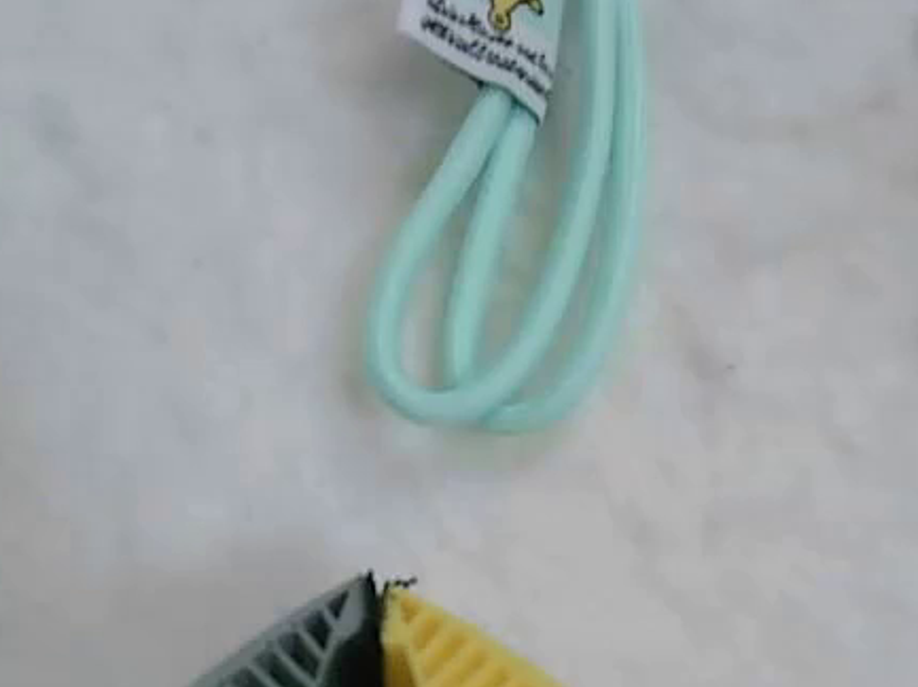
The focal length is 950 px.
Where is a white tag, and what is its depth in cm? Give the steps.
Position in the image: (482, 7)
Edges: (401, 7), (558, 32)
Apparent size = √((558 - 401)² + (32 - 7)²) = 159 px
Actual size ≈ 2.4 cm
Depth = focal length × actual size / apparent size = 950 × 2.4 / 159 = 14.3 cm
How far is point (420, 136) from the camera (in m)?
0.16
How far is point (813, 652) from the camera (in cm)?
13.8
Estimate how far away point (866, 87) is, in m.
0.15
